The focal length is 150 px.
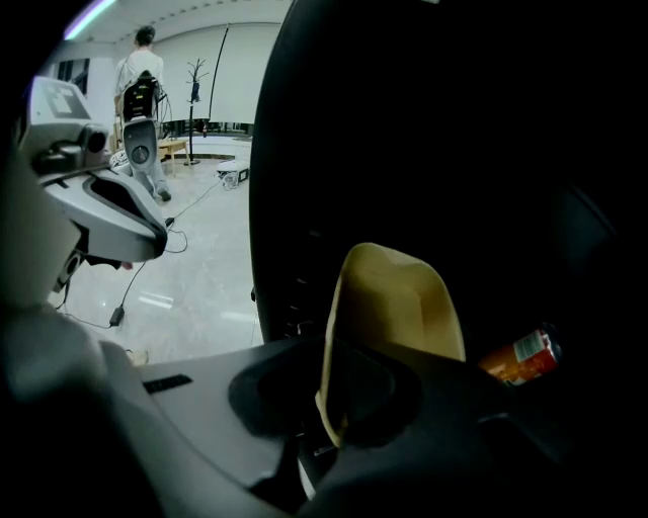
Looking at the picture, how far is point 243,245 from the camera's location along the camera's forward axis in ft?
3.138

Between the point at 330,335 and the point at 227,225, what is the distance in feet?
4.136

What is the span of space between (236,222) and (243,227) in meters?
0.094

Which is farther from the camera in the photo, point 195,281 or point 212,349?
point 195,281

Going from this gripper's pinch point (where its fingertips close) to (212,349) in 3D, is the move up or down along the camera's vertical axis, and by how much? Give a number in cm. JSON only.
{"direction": "down", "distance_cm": 33.8}

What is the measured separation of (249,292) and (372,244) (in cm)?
77.9

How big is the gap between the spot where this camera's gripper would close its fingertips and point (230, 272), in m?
0.877

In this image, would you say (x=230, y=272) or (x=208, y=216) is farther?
(x=208, y=216)

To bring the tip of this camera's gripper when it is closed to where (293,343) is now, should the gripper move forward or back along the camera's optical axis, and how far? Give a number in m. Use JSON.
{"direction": "back", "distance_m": 0.027}

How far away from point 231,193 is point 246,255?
935 mm

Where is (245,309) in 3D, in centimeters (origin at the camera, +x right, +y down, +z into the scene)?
(-40.4, 25.3, 68.1)

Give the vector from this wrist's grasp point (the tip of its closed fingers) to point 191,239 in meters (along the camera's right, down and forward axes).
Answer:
(-0.923, -0.181, 0.736)

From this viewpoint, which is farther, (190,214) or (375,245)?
(190,214)

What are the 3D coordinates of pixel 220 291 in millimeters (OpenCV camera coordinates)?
(-560, 177, 693)

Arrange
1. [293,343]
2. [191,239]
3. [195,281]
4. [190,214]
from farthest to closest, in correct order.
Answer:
1. [190,214]
2. [191,239]
3. [195,281]
4. [293,343]

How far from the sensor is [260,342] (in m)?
0.598

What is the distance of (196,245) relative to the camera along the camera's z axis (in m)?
0.827

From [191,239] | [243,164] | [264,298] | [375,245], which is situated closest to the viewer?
[375,245]

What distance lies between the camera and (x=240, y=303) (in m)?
0.693

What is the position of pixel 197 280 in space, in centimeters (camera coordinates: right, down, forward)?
(-70.7, 12.5, 68.4)

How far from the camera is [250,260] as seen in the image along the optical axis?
891 mm

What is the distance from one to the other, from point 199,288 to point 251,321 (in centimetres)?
34.1

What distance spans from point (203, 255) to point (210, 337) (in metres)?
0.519

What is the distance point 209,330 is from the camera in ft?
1.806

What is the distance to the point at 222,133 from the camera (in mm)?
2000

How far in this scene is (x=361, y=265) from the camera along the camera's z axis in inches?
5.98

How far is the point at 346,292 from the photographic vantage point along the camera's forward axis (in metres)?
0.150
